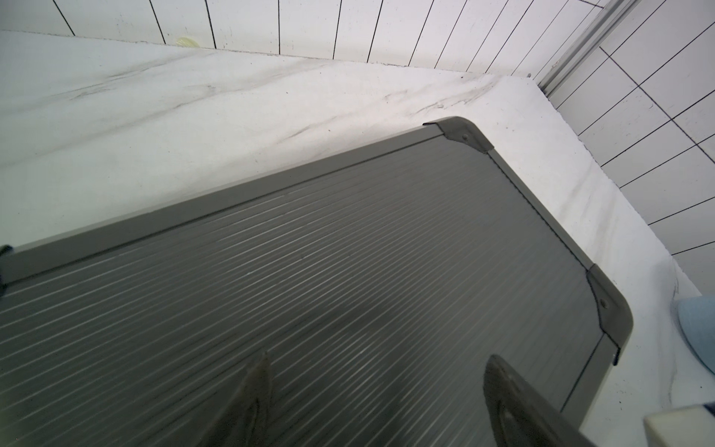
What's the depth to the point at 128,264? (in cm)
The camera is 15 centimetres from the point at 128,264.
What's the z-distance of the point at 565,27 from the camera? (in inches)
Around 19 inches.
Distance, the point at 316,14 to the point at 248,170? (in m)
They're about 0.23 metres apart.
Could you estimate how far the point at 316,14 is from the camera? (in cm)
It's 33 centimetres away.
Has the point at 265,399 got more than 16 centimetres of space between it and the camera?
No
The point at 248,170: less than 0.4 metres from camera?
Yes
